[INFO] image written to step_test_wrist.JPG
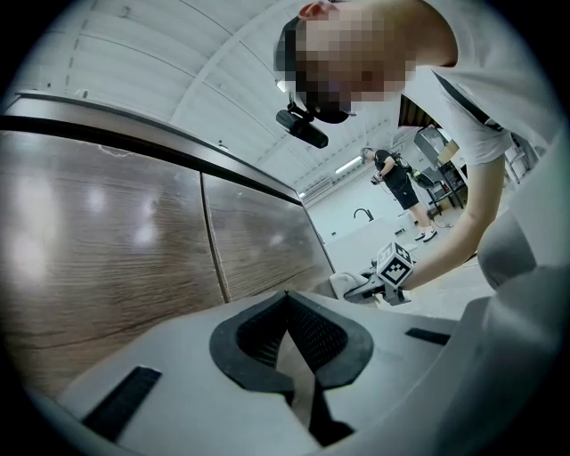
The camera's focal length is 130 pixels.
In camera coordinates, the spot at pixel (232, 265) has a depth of 16.1 cm.
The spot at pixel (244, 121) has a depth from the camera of 198.2 cm.
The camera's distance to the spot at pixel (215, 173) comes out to 22.8 cm.
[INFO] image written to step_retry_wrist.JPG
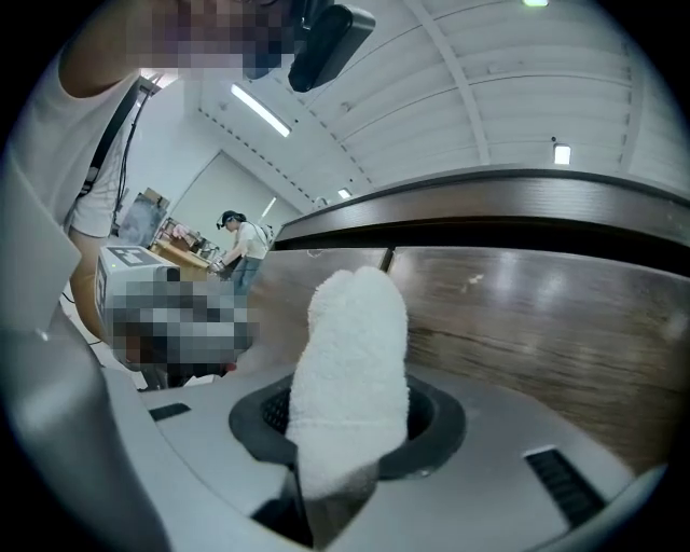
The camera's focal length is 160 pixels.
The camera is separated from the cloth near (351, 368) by 6.6 cm.
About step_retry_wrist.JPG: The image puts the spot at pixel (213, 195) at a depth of 291.2 cm.
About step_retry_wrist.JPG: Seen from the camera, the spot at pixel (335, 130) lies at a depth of 200.3 cm.
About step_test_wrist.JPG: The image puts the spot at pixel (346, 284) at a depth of 33.3 cm.
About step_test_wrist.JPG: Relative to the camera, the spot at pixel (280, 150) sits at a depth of 276.1 cm.
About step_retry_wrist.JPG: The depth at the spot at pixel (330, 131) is 205.3 cm.
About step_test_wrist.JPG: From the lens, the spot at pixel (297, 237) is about 34.7 cm away.
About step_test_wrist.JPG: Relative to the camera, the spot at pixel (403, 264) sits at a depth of 23.2 cm.
